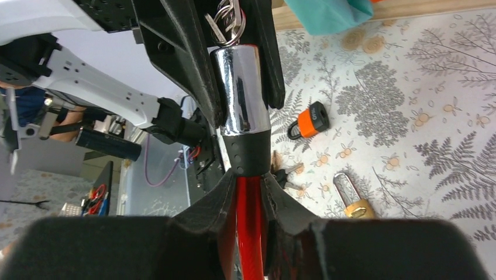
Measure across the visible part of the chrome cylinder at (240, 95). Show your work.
True size ≈ 3.8 cm
Edge pixels: (233, 45), (246, 134)
Apparent size = sqrt((246 - 233)^2 + (134 - 45)^2) = 90 px
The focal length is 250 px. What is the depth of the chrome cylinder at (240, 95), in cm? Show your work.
Distance = focal length * true size / apparent size = 250 * 3.8 / 90 = 10.6 cm
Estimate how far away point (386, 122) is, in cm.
31.7
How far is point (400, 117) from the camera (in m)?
0.307
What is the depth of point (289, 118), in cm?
44.4
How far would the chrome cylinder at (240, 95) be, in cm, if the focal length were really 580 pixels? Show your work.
Distance = focal length * true size / apparent size = 580 * 3.8 / 90 = 24.5 cm
